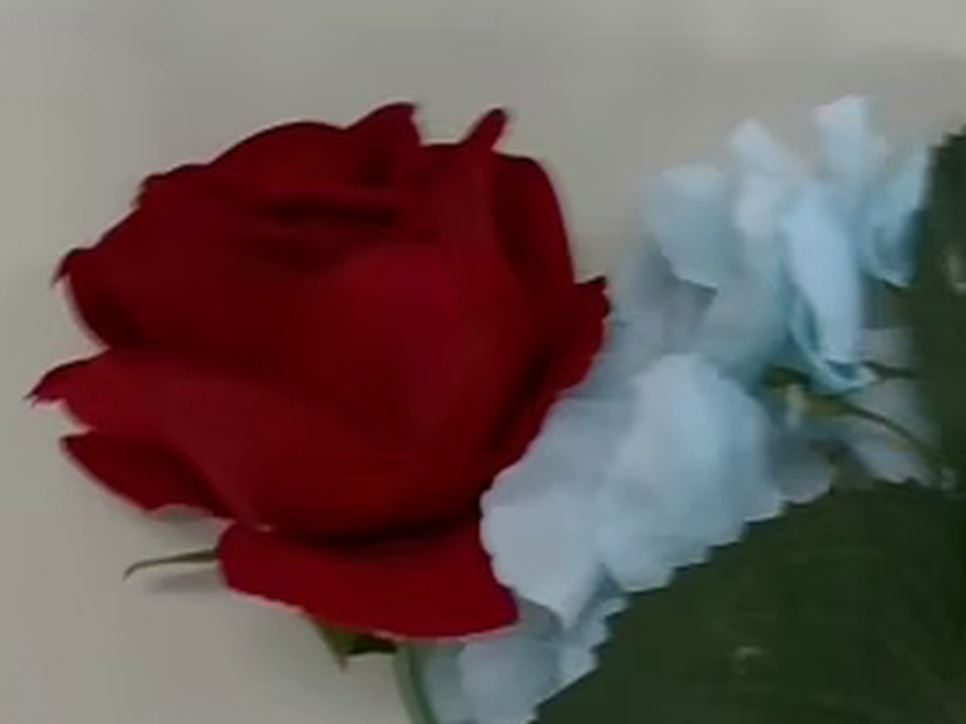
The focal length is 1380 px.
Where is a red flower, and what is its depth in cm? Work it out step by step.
Location: (351, 358)
Edges: (240, 590), (394, 107)
Span in the image = sqrt((394 - 240)^2 + (590 - 107)^2) = 507 px
Physical span ≈ 7.8 cm
Distance = focal length * physical span / span in the image = 1380 * 7.8 / 507 = 21.2 cm
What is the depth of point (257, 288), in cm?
19.7
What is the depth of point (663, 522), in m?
0.205
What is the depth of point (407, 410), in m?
0.198
